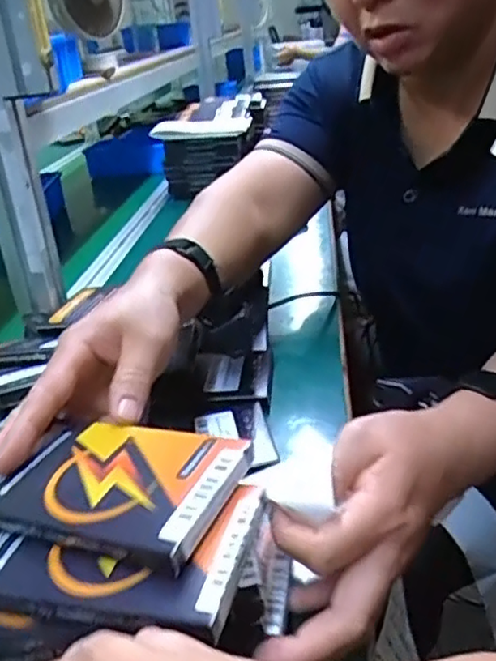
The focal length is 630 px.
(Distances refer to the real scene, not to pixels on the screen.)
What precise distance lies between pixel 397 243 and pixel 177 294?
33.1 cm

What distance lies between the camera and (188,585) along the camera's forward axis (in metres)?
0.27

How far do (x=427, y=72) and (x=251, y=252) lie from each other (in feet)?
0.80

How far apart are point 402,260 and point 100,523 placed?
48.6cm

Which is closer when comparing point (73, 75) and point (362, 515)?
point (362, 515)

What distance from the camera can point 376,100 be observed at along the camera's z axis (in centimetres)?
64.2

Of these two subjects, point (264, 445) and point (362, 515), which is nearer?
point (362, 515)

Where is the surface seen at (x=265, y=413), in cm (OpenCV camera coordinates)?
(1.4, 6.8, 52.2)

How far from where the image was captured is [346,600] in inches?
12.26

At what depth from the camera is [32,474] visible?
33.1 centimetres

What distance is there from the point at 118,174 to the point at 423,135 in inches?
33.01

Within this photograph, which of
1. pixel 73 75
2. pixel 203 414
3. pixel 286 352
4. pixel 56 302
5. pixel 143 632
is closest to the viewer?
pixel 143 632

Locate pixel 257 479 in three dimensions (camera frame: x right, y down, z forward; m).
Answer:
(0.005, 0.084, 0.363)

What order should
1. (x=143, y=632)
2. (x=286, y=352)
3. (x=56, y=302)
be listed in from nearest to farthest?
(x=143, y=632) → (x=286, y=352) → (x=56, y=302)

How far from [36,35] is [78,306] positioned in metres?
0.27

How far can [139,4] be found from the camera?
145.3 centimetres

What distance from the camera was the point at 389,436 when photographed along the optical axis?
0.34 m

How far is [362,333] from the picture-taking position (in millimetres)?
1134

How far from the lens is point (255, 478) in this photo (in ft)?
1.19

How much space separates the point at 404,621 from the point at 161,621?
243 millimetres

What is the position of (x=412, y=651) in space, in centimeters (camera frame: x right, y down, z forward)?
(11.1, 21.5, 43.6)

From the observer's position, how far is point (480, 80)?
0.59m

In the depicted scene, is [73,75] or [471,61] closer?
[471,61]
